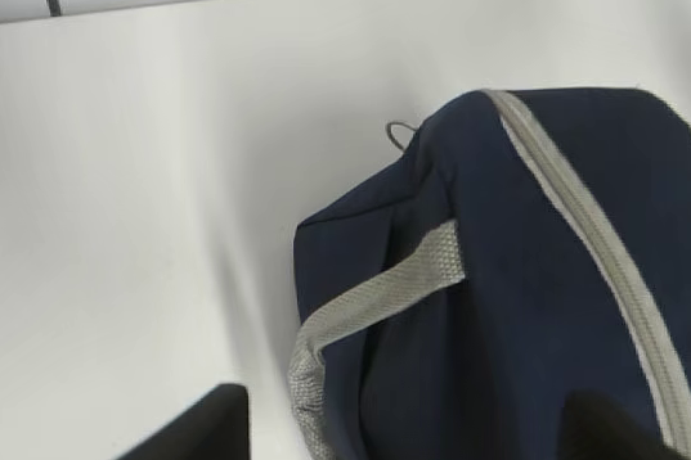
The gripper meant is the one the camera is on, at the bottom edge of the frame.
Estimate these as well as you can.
> Side offset from my fingertips to the bag @ (526,292)?
39 millimeters right
> how far till the fingertips are even with the bag @ (526,292)
roughly 89 millimeters
